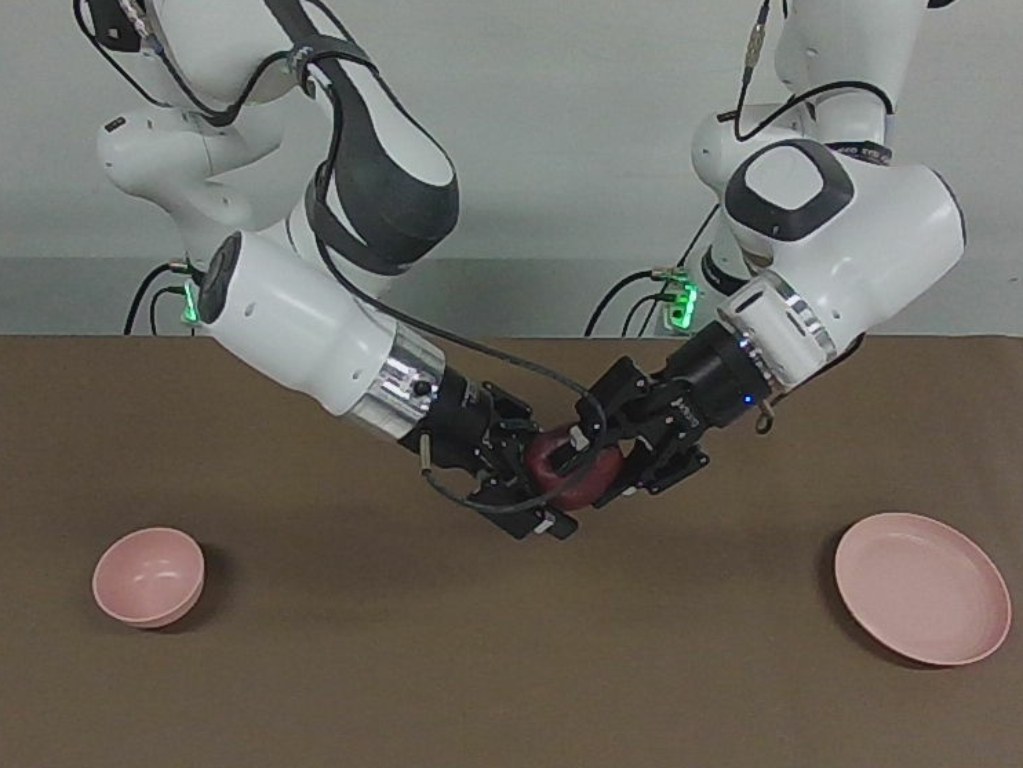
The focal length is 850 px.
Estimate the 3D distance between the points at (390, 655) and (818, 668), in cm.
47.4
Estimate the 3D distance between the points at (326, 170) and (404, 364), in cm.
15.0
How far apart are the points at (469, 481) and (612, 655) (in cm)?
29.0
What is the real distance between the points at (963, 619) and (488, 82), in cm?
123.1
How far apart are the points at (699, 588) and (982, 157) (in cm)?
135.1
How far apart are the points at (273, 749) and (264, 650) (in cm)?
11.5
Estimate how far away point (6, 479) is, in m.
1.081
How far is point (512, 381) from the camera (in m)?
1.187
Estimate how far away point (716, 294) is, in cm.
132.6
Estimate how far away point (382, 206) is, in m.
0.588
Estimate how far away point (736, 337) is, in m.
0.641
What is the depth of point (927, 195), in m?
0.593
